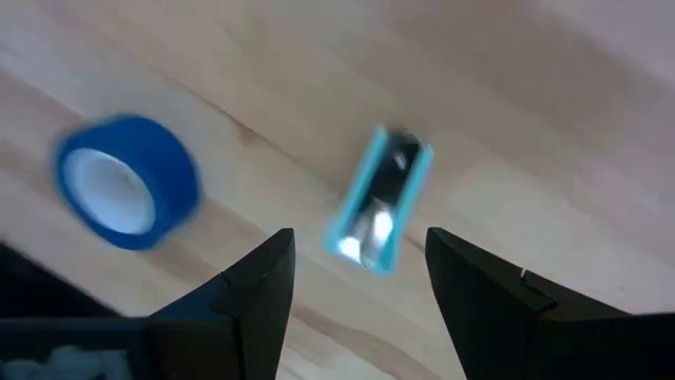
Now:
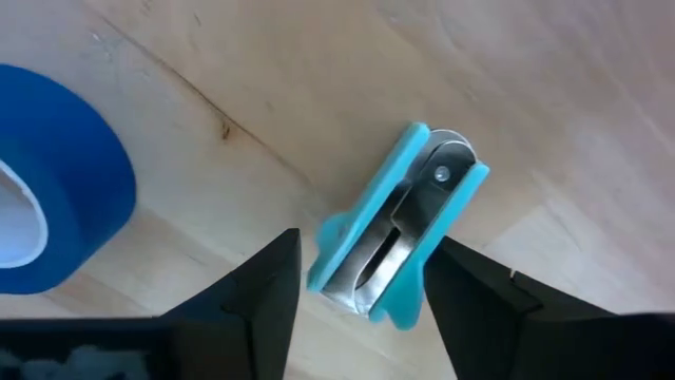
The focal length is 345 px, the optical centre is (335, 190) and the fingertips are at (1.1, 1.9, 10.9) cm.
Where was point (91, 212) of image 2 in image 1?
[174, 199]
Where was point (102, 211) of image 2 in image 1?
[181, 198]
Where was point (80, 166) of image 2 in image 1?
[166, 170]
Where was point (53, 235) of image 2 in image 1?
[157, 217]
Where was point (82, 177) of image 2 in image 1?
[168, 177]
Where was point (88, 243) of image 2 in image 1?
[172, 220]
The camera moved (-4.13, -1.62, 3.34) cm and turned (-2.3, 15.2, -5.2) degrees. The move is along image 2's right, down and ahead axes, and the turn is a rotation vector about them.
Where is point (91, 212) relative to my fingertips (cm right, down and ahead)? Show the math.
Match in image 1: (174, 199)
Lens distortion: small
Without the rotation = (174, 199) rotated by (2.3, -15.2, 5.2) degrees = (44, 163)
Shift in y = 163 - 212 = -49 px
Pixels from centre = 163 - 190 = -27 px
Depth = (focal length * move down - pixels from centre * move ahead) / shift = (345 * (-1.62) - (-27) * 3.34) / (-49) = (-558.9 - (-90.18)) / (-49) = -468.72 / (-49) = 9.6 cm
Right of the camera = (x - centre x) * depth / focal length = (91 - 335) * 9.6 / 345 = -6.8 cm
Down from the camera = (y - centre y) * depth / focal length = (212 - 190) * 9.6 / 345 = 0.6 cm
From the fingertips = (right, down, depth) - fingertips = (-6.8, 0.6, 9.6) - (1.1, 1.9, 10.9) = (-7.9, -1.3, -1.3) cm
Would the fingertips close on that exact spot? no
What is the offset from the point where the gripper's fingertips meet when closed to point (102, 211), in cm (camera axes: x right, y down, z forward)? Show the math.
Match in image 1: (181, 198)
Lens distortion: small
Without the rotation = (181, 198) rotated by (2.3, -15.2, 5.2) degrees = (54, 163)
Shift in x = 54 - 102 = -48 px
Pixels from centre = 54 - 335 = -281 px
Depth = (focal length * move right - pixels from centre * move ahead) / shift = (345 * (-4.13) - (-281) * 3.34) / (-48) = (-1424.85 - (-938.54)) / (-48) = -486.31 / (-48) = 10.1 cm
Right of the camera = (x - centre x) * depth / focal length = (102 - 335) * 10.1 / 345 = -6.8 cm
Down from the camera = (y - centre y) * depth / focal length = (211 - 190) * 10.1 / 345 = 0.6 cm
From the fingertips = (right, down, depth) - fingertips = (-6.8, 0.6, 10.1) - (1.1, 1.9, 10.9) = (-7.9, -1.3, -0.8) cm
Would the fingertips close on that exact spot? no
